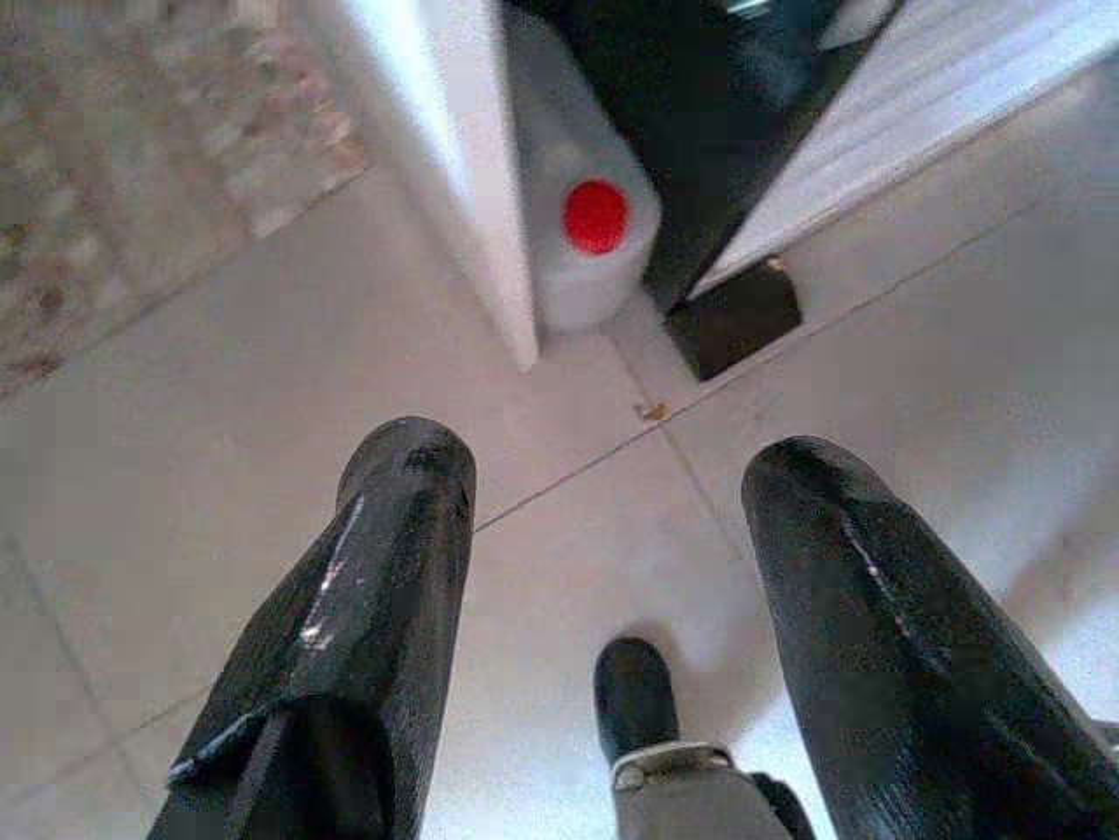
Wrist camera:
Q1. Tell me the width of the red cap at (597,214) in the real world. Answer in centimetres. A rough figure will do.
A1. Just about 4 centimetres.

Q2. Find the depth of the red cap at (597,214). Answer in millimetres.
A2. Maybe 443 millimetres.

